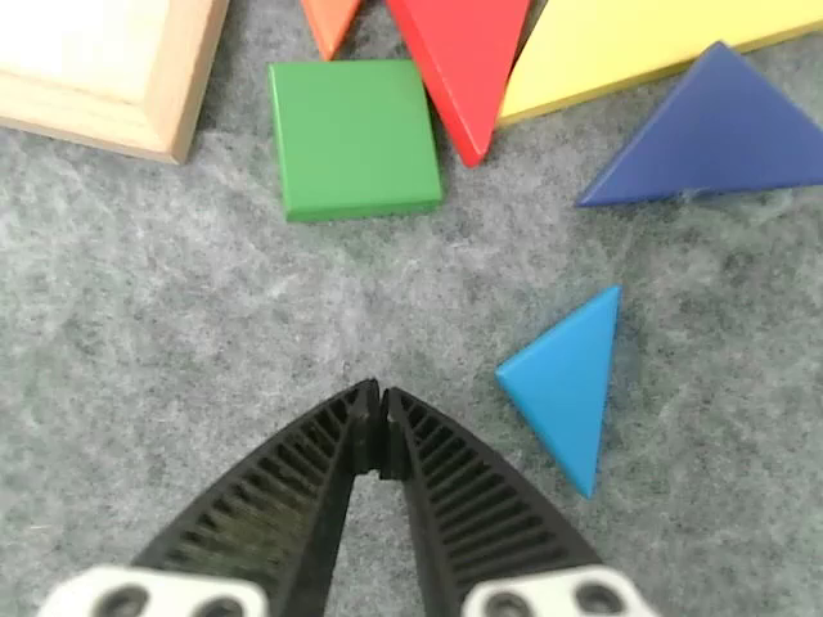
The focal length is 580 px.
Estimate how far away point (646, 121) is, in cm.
13.4
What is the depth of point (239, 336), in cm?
13.5
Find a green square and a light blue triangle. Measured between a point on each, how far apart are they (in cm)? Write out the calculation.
Green square: at (356, 138), depth ≈ 13.1 cm
Light blue triangle: at (566, 382), depth ≈ 12.8 cm
Difference across the image ≈ 7.1 cm
Depth difference = 13.1 - 12.8 = 0.3 cm
Distance = √(difference across the image² + depth difference²) = √(7.1² + 0.3²) = 7.1 cm
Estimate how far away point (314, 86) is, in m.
0.132
